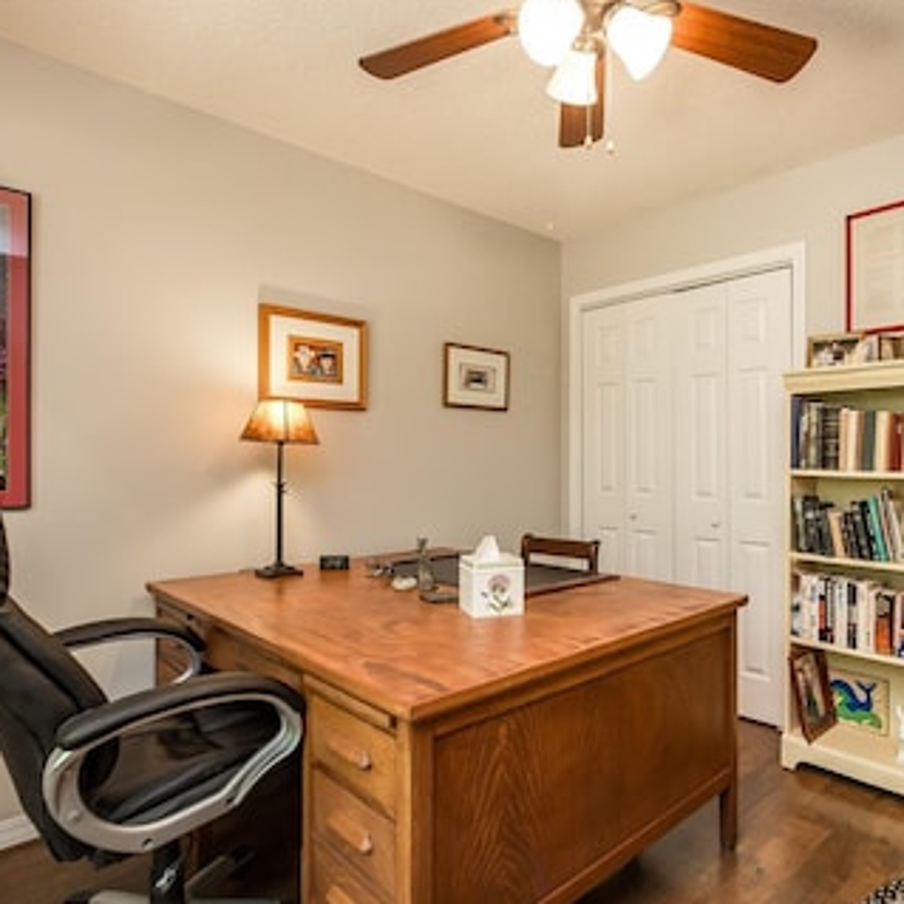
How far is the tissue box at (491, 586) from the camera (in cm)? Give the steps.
Endpoints: (459, 586), (525, 586)
Physical size ≈ 16.9 cm
Size in pixels = 525 - 459 = 66 px
Focal length ≈ 670 px
Distance from the camera = focal length · physical size / size in pixels = 670 · 16.9 / 66 = 171.6 cm
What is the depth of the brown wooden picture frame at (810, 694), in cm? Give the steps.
Endpoints: (797, 646), (811, 743)
Physical size ≈ 38.1 cm
Size in pixels = √((811 - 797)² + (743 - 646)²) = 98 px
Distance from the camera = focal length · physical size / size in pixels = 670 · 38.1 / 98 = 260.5 cm
